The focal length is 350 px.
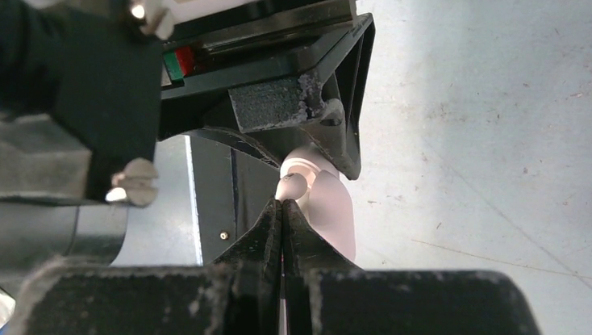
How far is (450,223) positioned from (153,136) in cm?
28.5

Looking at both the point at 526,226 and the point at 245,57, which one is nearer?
the point at 245,57

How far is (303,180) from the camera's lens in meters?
0.150

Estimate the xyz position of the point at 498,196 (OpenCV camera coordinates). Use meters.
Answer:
(0.153, 0.022, 0.266)

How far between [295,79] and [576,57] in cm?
23.7

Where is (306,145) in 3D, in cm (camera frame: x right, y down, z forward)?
(0.5, -1.0, 16.7)

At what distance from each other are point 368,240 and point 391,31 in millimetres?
183

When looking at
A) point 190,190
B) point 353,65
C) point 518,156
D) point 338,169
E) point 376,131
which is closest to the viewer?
point 353,65

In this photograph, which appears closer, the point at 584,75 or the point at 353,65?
the point at 353,65

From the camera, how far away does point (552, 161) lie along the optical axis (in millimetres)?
245

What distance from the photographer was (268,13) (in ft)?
0.249

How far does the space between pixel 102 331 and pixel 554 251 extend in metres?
0.311

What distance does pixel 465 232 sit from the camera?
0.284m

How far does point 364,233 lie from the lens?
327mm

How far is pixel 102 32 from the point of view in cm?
4.1

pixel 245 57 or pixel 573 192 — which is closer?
pixel 245 57

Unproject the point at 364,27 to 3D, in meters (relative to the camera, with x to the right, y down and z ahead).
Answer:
(0.026, -0.053, 0.132)

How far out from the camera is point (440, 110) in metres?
0.269

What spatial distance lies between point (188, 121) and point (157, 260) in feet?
1.415

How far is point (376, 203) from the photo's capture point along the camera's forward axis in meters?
0.314

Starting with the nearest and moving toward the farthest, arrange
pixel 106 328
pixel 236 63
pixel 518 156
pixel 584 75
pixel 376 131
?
pixel 106 328 → pixel 236 63 → pixel 584 75 → pixel 518 156 → pixel 376 131

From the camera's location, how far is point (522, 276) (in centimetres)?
27.3
